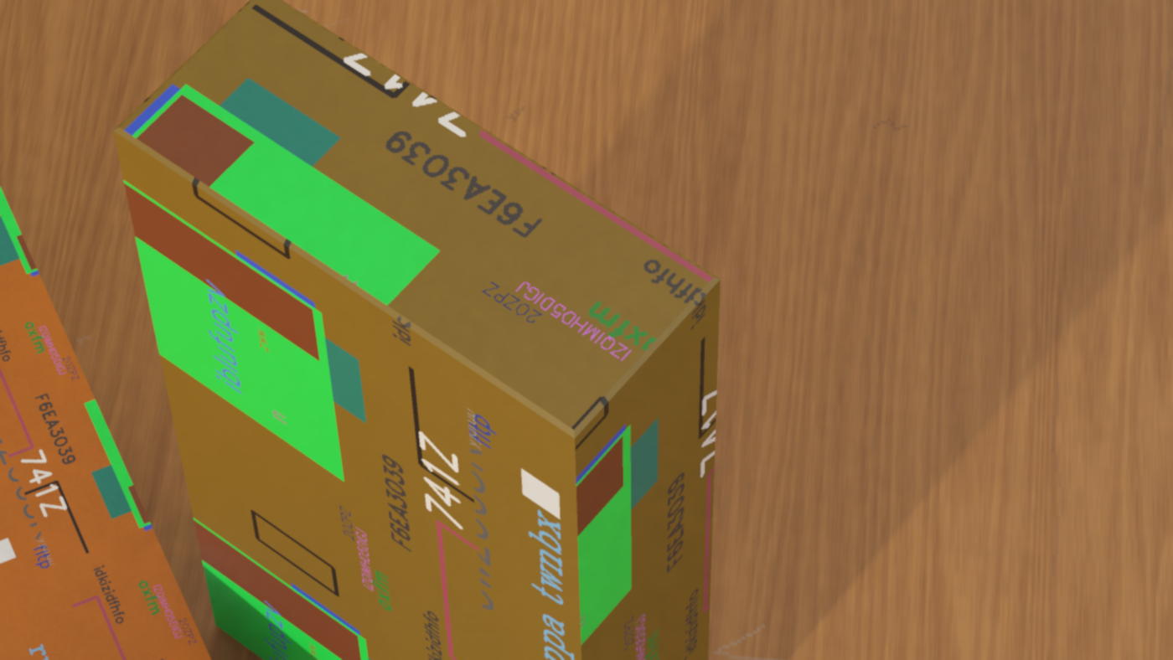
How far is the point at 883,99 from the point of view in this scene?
2.727 ft

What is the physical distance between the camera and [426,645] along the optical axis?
27.06 inches

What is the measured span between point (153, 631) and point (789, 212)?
18.0cm

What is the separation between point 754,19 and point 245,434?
219 mm

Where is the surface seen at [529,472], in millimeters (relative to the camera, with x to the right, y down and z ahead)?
(-9, 23, 600)

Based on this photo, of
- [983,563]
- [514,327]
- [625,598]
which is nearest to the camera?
[514,327]

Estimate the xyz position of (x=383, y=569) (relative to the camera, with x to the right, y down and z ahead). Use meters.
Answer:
(-0.037, 0.044, 0.674)

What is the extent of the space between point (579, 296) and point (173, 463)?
0.691 ft

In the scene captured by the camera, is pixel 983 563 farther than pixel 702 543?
Yes

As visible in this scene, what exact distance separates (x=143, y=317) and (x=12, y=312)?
0.041m

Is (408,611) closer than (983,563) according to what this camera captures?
Yes

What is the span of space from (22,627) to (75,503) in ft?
0.097

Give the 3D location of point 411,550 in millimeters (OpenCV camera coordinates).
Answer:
(-31, 40, 658)

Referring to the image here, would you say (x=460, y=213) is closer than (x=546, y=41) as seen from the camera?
Yes

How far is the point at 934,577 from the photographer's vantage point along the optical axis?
76.4 centimetres

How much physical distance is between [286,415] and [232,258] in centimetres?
4.4

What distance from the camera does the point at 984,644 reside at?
0.755m

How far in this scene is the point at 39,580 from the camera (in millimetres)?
733

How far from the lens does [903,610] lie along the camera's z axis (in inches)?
29.92

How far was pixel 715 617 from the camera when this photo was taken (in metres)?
0.760

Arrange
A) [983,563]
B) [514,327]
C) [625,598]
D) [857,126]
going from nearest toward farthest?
[514,327], [625,598], [983,563], [857,126]

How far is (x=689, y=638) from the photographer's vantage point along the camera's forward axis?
0.688 meters

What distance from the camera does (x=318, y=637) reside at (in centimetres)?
72.3
